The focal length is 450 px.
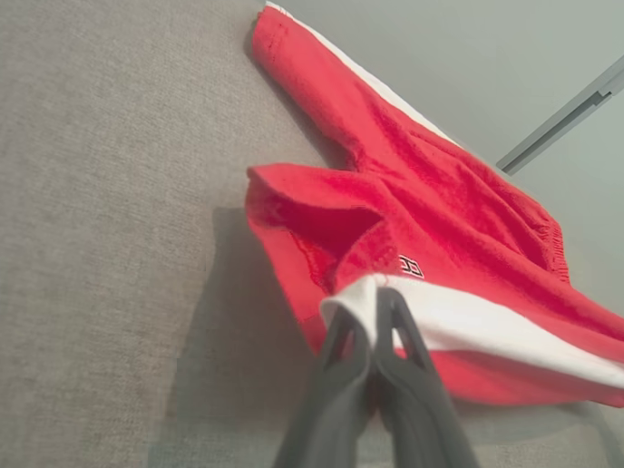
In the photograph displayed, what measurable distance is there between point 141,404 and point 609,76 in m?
0.922

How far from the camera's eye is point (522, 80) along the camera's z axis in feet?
2.462

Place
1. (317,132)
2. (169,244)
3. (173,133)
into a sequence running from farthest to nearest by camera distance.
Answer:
(317,132) → (173,133) → (169,244)

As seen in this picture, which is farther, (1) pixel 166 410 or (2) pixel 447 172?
(2) pixel 447 172

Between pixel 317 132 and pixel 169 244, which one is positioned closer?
pixel 169 244

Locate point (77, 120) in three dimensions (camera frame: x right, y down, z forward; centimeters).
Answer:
(-9.5, -4.6, 19.6)

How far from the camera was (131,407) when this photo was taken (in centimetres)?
14.9

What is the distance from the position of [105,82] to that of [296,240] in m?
0.114

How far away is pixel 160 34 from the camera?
0.858ft

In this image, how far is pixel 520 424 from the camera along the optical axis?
25.1 centimetres

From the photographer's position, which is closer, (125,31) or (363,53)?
(125,31)

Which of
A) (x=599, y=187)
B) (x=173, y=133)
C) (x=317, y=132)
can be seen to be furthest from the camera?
(x=599, y=187)

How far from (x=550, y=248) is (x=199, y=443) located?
0.298 m

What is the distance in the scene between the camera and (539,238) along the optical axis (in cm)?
33.3

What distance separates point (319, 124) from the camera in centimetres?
29.2

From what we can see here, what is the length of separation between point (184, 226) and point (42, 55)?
0.096m

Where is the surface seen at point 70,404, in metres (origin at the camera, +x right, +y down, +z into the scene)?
(-0.071, 0.051, 0.141)

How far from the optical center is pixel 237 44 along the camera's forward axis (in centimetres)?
30.7

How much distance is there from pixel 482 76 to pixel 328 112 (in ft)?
1.881

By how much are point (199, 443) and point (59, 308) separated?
0.207 feet

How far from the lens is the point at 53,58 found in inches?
8.20

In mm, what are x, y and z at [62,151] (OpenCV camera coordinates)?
(-95, -32, 184)

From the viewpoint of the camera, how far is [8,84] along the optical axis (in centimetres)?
18.8
